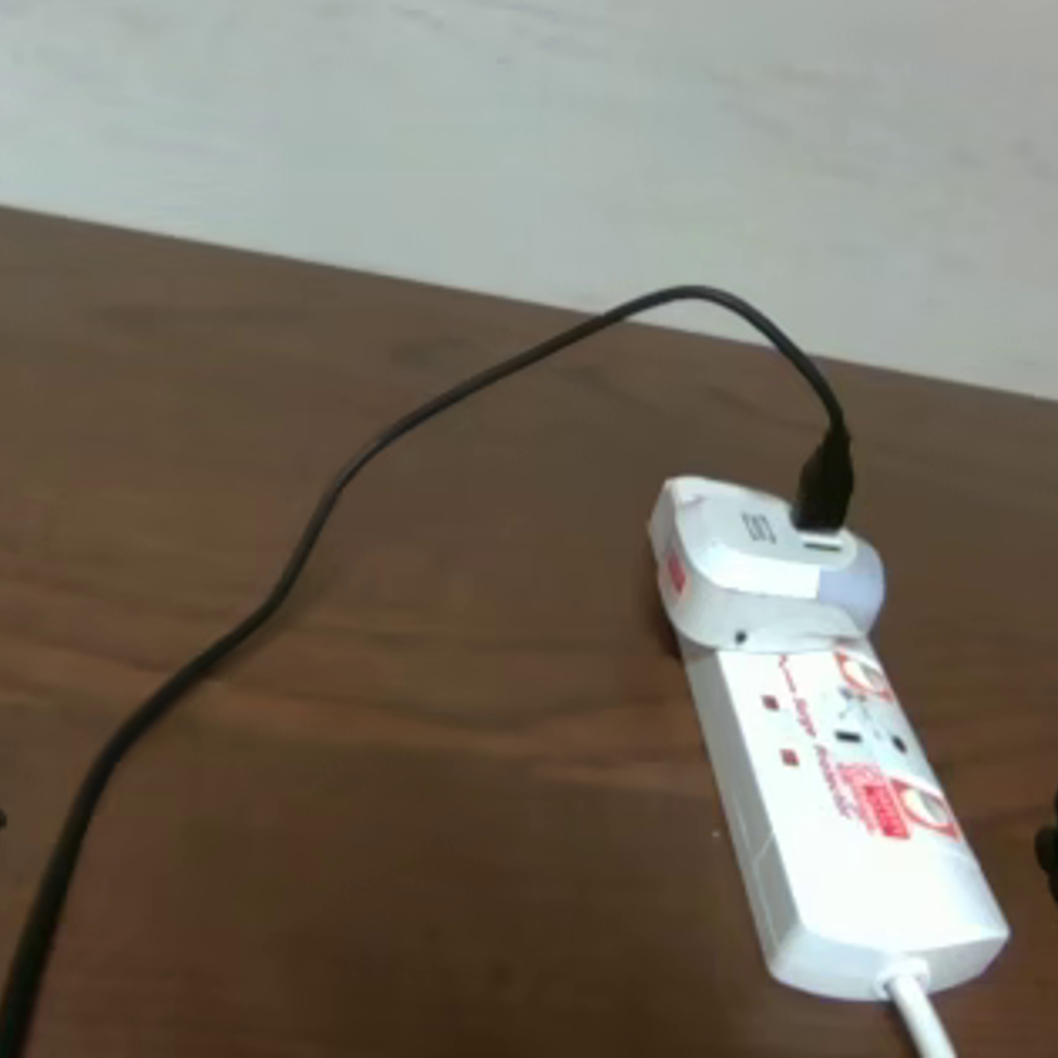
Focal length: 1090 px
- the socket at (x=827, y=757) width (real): 5.9 cm
